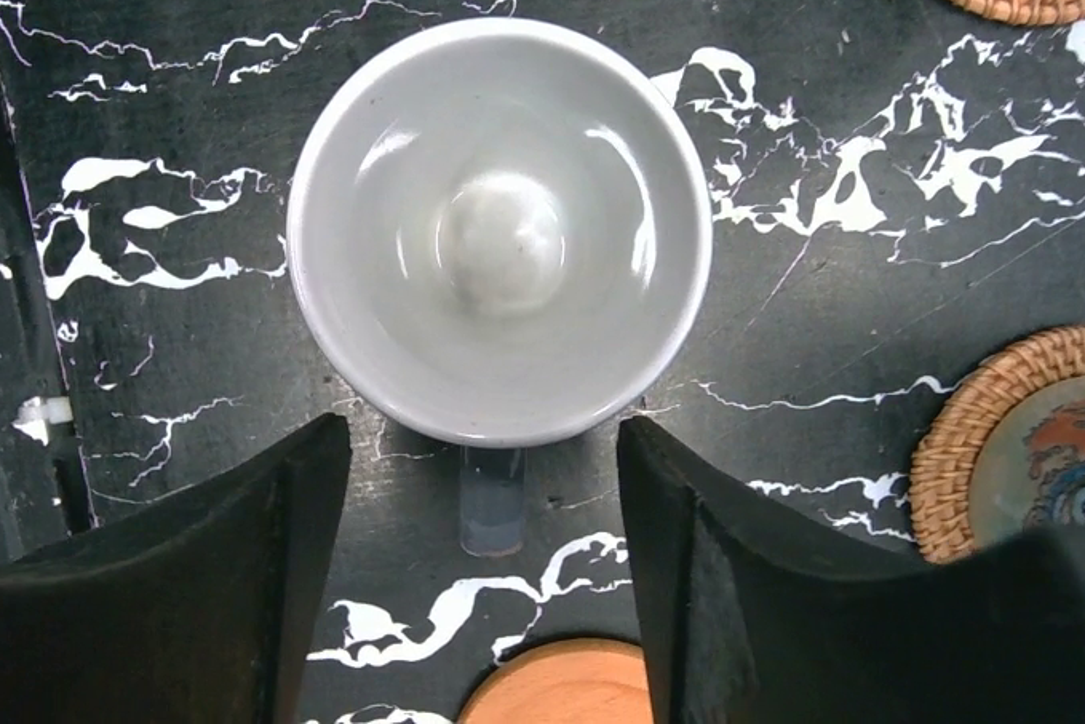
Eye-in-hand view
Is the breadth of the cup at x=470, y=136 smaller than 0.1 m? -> Yes
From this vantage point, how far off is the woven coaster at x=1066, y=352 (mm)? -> 205 mm
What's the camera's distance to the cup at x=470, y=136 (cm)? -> 11.9 cm
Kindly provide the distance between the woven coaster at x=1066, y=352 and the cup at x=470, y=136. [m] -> 0.196 m
